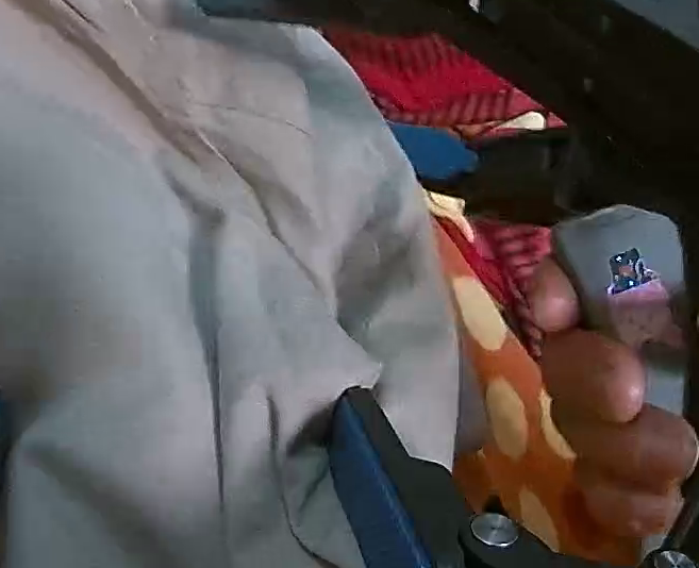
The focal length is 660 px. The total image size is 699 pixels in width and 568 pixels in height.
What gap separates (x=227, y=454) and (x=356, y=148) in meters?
0.077

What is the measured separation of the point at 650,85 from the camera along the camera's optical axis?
0.108 metres

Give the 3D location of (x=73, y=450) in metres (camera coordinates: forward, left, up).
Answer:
(0.103, 0.046, -0.029)

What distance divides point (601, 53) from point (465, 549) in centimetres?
8.4

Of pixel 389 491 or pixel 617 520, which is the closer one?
pixel 389 491

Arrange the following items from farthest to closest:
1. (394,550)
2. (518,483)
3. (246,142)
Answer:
(518,483) → (246,142) → (394,550)

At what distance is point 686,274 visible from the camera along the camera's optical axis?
142mm

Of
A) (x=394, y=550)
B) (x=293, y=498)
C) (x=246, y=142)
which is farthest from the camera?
(x=246, y=142)

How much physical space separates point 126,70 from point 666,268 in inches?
5.30

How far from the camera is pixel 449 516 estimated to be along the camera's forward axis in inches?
3.51

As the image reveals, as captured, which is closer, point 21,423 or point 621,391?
point 21,423

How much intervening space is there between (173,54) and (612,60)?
0.307 ft

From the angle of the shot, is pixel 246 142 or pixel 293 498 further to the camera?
pixel 246 142

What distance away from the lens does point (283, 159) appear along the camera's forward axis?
14.1cm

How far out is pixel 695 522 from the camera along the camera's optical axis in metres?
0.134

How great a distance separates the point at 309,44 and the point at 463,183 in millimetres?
80

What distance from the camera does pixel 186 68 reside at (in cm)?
13.8

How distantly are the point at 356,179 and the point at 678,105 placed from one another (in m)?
0.074

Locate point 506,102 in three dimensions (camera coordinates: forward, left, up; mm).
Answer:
(387, -101, 108)

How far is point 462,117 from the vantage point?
38.8 cm

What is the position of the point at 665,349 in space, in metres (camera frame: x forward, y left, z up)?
(0.147, -0.078, -0.016)

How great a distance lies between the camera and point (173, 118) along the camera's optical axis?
135mm

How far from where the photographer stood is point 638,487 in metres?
0.150
